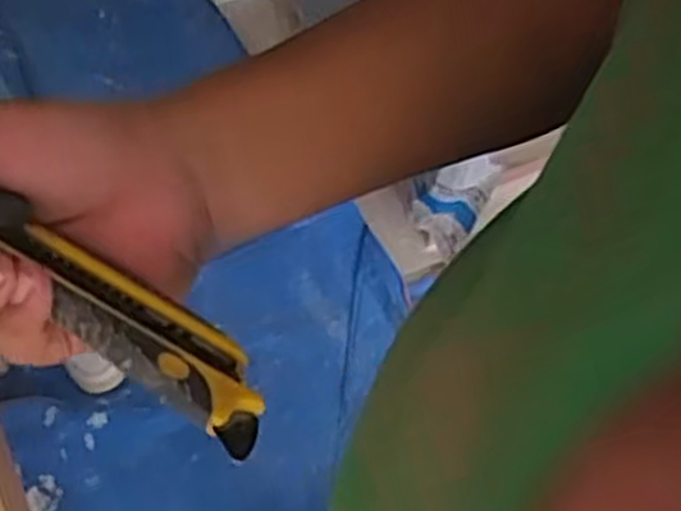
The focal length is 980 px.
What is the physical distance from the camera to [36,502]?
4.428 ft

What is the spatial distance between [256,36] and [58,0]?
0.370 metres

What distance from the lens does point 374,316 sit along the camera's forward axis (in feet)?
4.886

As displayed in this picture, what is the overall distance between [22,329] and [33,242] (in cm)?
3.7

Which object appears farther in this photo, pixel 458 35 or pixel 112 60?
pixel 112 60

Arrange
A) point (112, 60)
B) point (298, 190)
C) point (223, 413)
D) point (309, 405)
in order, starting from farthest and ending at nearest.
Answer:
point (112, 60), point (309, 405), point (298, 190), point (223, 413)

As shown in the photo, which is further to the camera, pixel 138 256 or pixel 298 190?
pixel 298 190

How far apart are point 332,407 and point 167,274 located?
3.706 ft

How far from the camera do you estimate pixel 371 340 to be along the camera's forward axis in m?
1.493

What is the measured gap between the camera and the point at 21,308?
0.313 m

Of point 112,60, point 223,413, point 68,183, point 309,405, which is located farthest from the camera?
point 112,60

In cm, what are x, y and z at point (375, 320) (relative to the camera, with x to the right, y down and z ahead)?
(5.3, 9.9, 149.1)

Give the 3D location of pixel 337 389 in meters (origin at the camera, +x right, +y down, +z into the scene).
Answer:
(-0.005, 0.201, 1.469)

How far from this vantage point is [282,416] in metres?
1.427

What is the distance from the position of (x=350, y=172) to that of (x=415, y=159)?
30 millimetres

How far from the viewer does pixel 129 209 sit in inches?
13.57

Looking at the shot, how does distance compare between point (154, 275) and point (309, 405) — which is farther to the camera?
point (309, 405)

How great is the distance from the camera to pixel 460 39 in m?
0.399

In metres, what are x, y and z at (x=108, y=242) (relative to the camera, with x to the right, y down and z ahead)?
(-0.083, -0.005, 0.348)

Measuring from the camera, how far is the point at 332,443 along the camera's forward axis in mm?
1439

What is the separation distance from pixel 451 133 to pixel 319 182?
0.199ft

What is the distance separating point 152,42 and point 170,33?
0.122ft

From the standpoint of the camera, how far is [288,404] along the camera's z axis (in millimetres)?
1448
